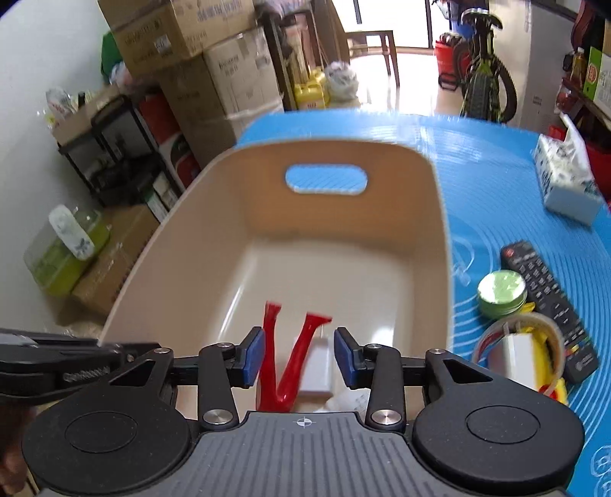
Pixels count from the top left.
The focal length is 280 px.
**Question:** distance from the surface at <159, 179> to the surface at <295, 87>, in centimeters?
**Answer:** 83.8

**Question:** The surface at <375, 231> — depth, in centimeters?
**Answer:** 28.6

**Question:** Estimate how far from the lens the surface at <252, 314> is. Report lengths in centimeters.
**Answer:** 28.0

